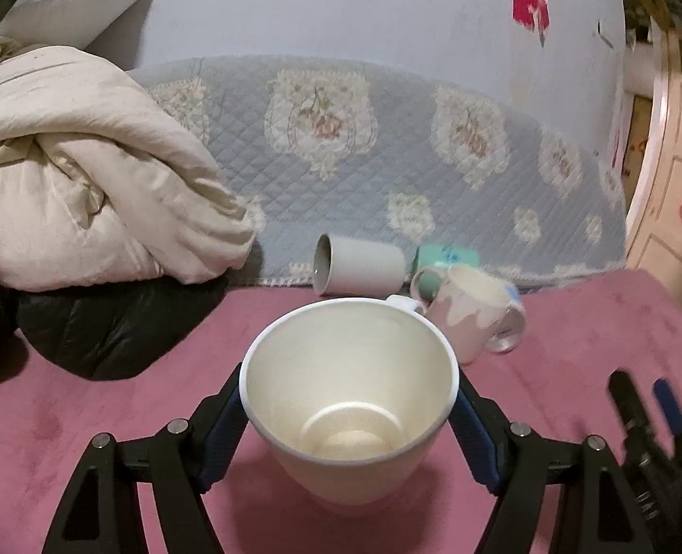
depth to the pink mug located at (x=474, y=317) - 27.0 cm
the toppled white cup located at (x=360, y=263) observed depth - 36.3 cm
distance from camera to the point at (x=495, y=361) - 33.2 cm
